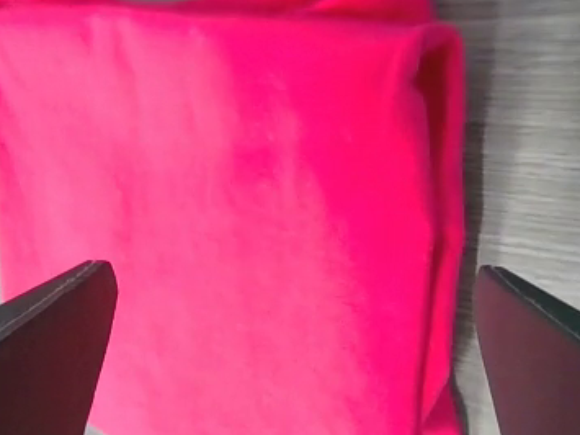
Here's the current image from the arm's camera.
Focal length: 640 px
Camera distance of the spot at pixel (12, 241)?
About 349 millimeters from the camera.
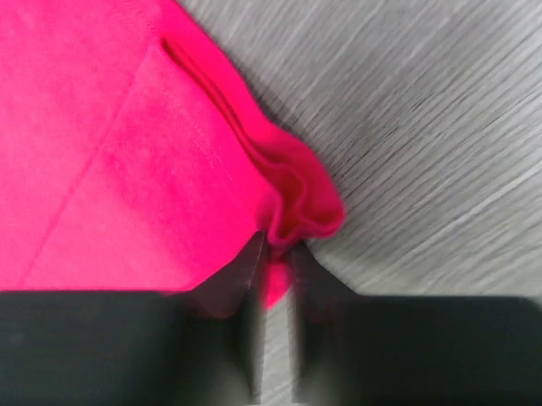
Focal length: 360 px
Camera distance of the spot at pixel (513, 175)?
About 108 millimeters from the camera.
